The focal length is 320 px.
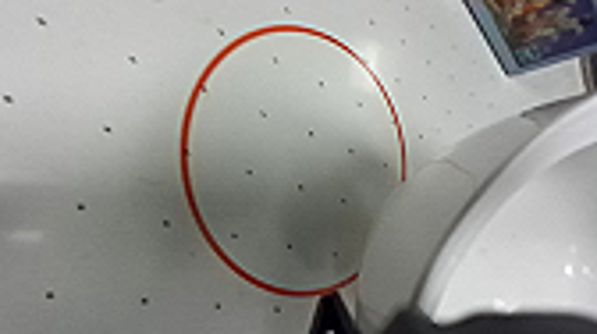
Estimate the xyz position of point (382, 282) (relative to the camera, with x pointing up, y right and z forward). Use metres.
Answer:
(-0.039, 0.028, 0.109)

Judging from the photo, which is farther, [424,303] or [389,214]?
[389,214]

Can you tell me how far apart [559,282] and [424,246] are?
0.354 ft

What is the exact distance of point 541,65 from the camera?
10.65 inches

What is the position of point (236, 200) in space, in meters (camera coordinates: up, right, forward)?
(-0.014, -0.026, 0.134)

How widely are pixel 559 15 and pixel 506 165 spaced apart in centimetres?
23.2

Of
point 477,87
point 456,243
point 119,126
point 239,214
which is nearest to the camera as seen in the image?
point 456,243

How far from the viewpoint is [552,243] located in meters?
0.150

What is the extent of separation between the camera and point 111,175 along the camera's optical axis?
0.360ft

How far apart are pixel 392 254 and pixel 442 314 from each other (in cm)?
5.6

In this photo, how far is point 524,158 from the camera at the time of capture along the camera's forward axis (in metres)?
0.093

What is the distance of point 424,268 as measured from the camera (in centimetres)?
9.4

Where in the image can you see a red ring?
(293, 161)

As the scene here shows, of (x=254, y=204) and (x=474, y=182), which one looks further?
(x=254, y=204)

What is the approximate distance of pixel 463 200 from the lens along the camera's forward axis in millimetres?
94

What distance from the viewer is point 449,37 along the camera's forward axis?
0.859 feet

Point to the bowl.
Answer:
(499,222)

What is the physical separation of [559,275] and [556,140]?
96 millimetres

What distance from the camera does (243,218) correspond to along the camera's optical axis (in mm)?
135
